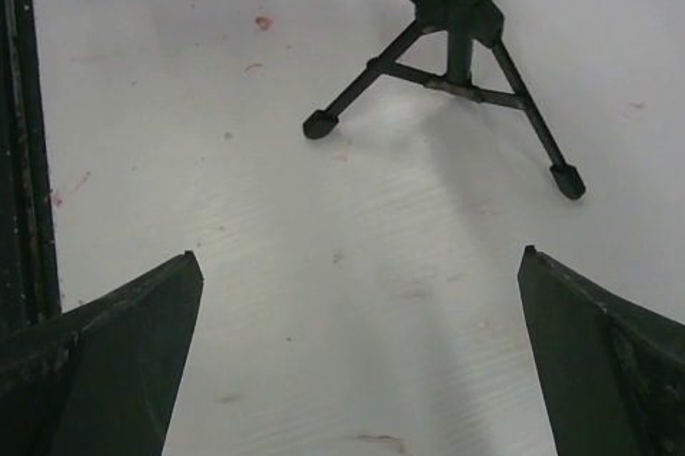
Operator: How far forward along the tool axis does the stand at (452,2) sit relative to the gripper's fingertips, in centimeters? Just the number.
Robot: 15.1
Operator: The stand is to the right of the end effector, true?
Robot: Yes
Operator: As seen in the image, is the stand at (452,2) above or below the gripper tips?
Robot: Above
